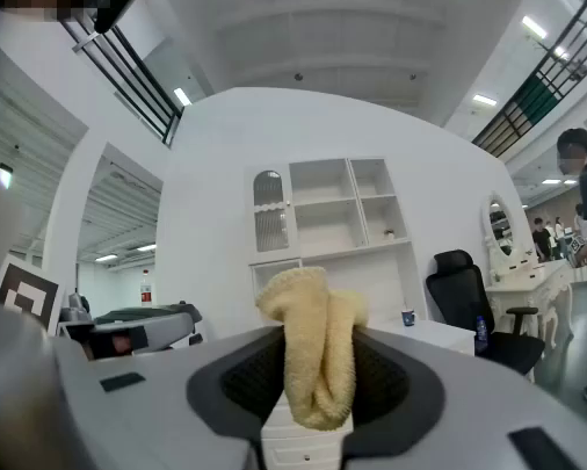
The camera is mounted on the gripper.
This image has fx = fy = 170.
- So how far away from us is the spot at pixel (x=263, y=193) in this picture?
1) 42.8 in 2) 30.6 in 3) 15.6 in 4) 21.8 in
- 1
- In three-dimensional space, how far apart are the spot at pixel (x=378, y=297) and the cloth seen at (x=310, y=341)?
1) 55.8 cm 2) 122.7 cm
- 2
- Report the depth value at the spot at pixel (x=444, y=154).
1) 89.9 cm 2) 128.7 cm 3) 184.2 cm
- 2
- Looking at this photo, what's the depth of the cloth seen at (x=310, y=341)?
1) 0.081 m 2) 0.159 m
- 1
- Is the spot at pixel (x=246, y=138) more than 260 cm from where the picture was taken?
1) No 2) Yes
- 1
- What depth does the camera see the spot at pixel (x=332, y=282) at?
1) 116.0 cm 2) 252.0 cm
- 1
